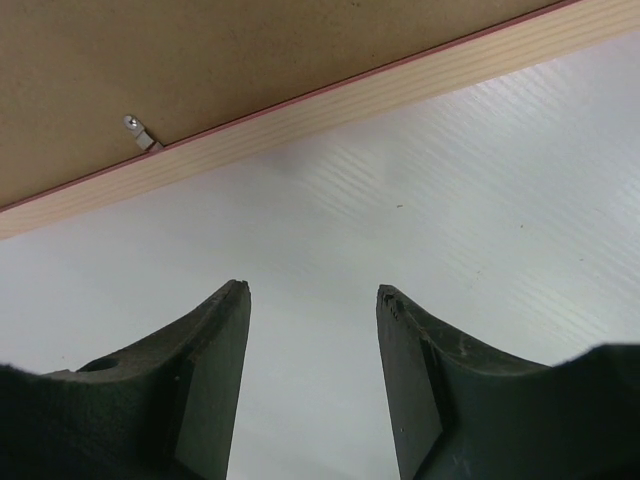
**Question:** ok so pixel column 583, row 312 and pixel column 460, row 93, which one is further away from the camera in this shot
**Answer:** pixel column 583, row 312

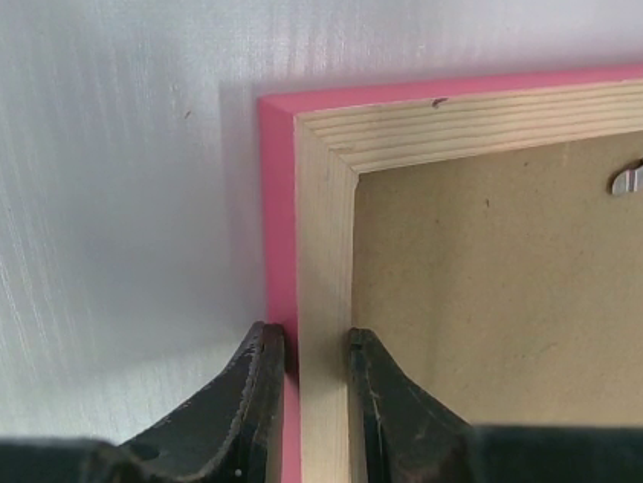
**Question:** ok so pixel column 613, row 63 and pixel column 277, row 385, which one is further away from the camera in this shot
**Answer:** pixel column 613, row 63

